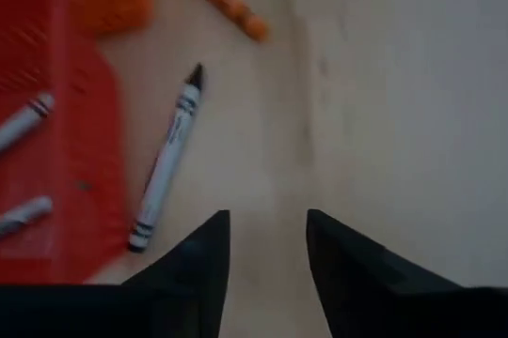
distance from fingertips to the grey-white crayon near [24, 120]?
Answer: 13.3 cm
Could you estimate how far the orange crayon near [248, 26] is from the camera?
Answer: 14.1 cm
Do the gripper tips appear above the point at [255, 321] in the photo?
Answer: yes
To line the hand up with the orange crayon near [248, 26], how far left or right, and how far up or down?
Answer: 0.6 cm left / 6.8 cm up
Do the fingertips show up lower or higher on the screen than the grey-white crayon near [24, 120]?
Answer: lower
